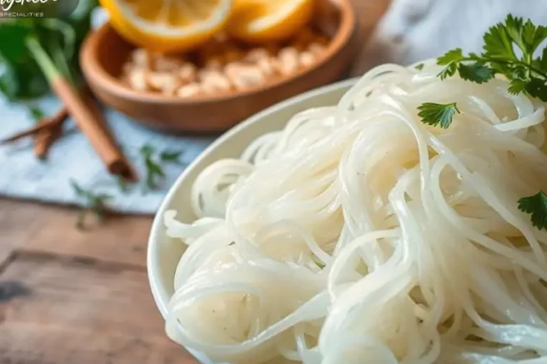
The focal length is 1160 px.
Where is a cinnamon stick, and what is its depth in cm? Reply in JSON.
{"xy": [93, 129], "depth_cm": 52.6}
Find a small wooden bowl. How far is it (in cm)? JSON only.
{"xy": [223, 106], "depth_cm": 49.8}
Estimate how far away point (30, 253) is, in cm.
47.0
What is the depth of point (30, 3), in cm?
58.4
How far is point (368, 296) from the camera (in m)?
0.342
